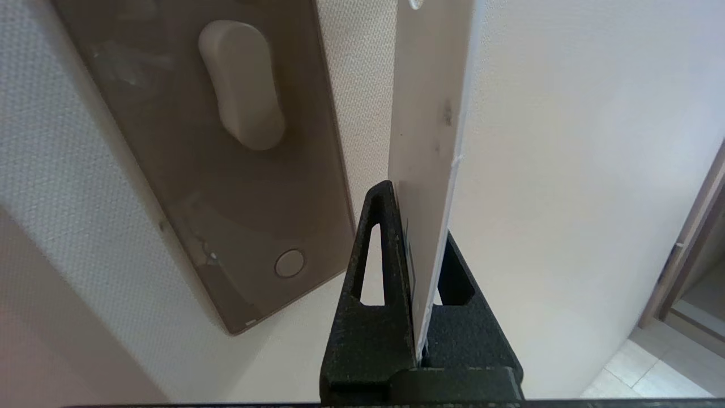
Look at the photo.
How much farther from the camera is point (554,273) than point (573,107)? Tell me briefly.

Something like 128 millimetres.

How much farther from the camera is point (259,351) than point (34,122)? Tell me briefly.

Something like 146 millimetres.

How much farther from the camera is point (570,263) than point (379,127)? Tell me briefly.

Something like 264 millimetres.

I need to know if point (706,188) is closer than 2000 millimetres to the camera.

yes

What distance is there between point (259,351) and point (706,188)? Answer in a sentence.

My estimate is 904 millimetres.

